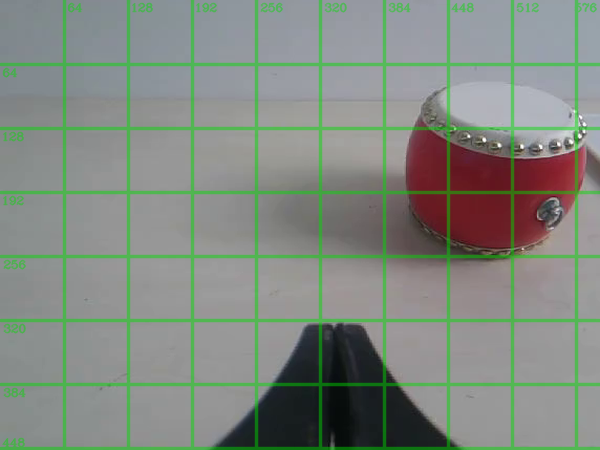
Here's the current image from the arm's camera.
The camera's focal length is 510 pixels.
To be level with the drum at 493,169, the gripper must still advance 25 centimetres.
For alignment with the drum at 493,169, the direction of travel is right.
